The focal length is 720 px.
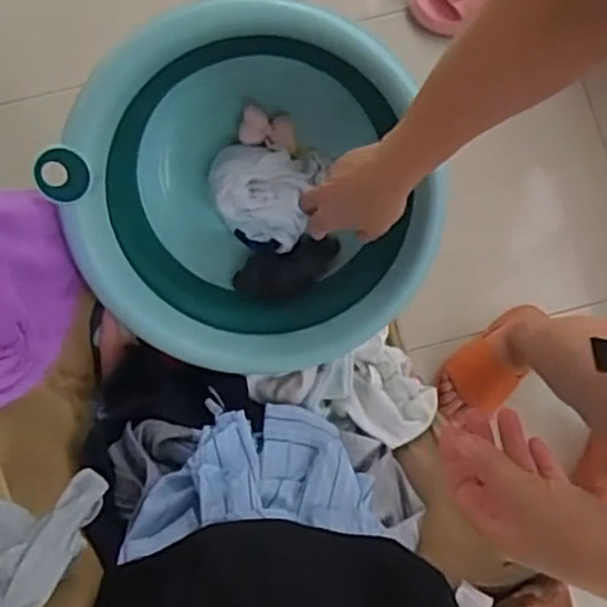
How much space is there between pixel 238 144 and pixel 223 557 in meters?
0.42

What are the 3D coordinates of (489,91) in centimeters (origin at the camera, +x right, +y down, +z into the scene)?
(11.1, -12.8, 43.8)

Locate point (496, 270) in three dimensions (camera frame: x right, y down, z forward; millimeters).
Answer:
(524, -94, 1996)

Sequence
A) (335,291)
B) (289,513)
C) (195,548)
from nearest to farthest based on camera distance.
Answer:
(195,548)
(289,513)
(335,291)

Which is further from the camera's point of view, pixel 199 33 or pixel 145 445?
pixel 145 445

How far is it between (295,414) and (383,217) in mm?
262

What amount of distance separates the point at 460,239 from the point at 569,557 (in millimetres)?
1662

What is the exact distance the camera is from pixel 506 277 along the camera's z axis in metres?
2.00

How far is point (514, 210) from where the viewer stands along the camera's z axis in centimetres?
198.4

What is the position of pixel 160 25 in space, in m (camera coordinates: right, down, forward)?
(-0.122, -0.237, 0.605)

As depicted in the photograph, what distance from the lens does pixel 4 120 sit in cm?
122.7

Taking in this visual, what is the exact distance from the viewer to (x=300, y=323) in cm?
78.2

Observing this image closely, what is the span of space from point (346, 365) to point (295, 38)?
0.37 meters

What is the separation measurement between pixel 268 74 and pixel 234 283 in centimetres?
23.7

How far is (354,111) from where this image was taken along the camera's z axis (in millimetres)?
794

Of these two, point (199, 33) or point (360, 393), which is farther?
point (360, 393)

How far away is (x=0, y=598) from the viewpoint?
0.54 metres

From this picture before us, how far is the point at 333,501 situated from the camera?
706 mm

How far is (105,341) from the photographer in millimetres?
804

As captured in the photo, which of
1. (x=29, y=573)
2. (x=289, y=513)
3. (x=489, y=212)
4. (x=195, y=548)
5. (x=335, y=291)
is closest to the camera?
(x=29, y=573)

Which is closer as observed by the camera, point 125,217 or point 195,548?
point 195,548

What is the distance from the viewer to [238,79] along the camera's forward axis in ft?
2.49

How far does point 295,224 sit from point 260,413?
0.699 feet
